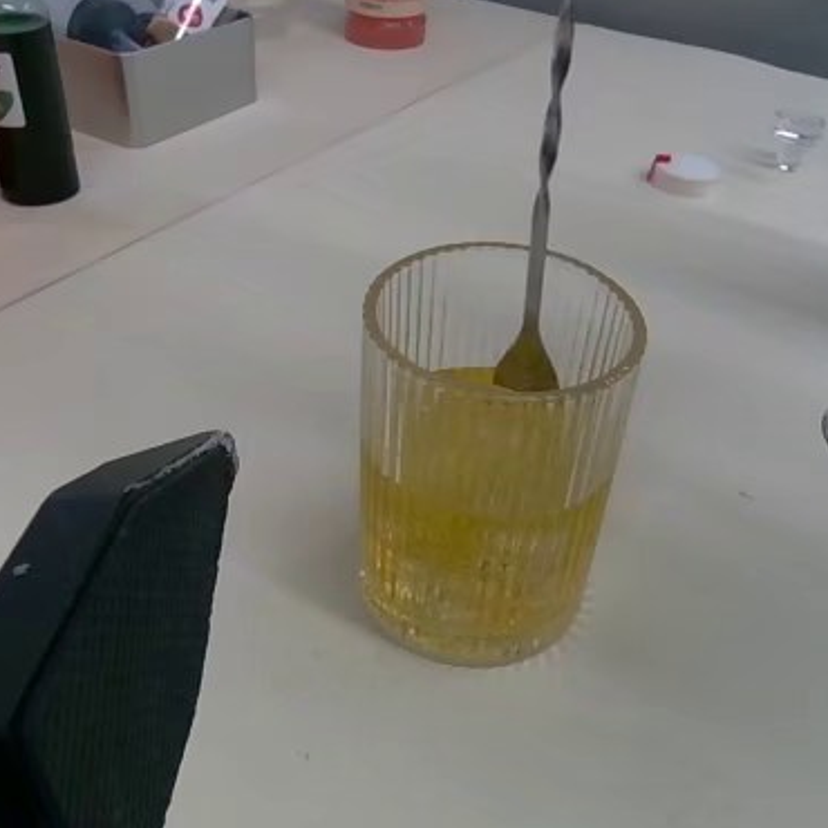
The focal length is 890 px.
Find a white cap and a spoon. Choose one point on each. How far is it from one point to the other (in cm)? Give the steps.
White cap: pixel (683, 175), depth ≈ 49.1 cm
Spoon: pixel (524, 372), depth ≈ 24.4 cm
Gap across the image ≈ 15.5 cm
Depth gap = 49.1 - 24.4 = 24.7 cm
Total distance = sqrt(gap across the image^2 + depth gap^2) = sqrt(15.5^2 + 24.7^2) = 29.2 cm
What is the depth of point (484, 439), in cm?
19.5
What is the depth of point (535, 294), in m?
0.24
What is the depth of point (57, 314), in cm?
36.3
